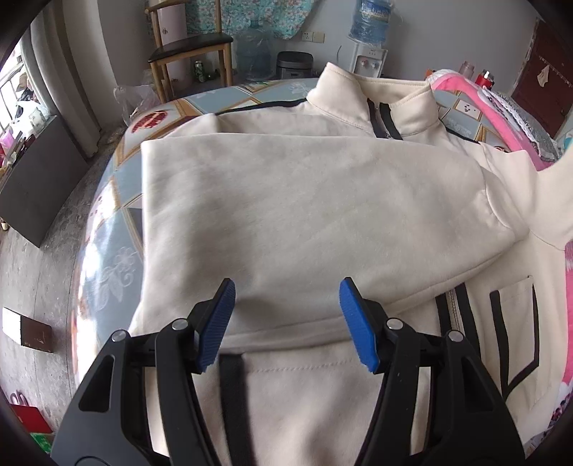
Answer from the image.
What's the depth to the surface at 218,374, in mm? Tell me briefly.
The camera is separated from the surface at 218,374 by 109 millimeters.
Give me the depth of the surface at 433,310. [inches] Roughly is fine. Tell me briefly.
From where the picture was taken, the surface at 433,310 is about 5 inches away.
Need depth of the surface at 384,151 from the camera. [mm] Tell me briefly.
In this image, the depth of the surface at 384,151 is roughly 203 millimeters.
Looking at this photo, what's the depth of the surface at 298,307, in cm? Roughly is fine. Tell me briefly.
The surface at 298,307 appears at a camera distance of 13 centimeters.
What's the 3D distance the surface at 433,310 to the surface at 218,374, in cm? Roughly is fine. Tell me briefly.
The real-world distance between the surface at 433,310 and the surface at 218,374 is approximately 16 centimeters.
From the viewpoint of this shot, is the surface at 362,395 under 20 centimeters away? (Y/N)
Y
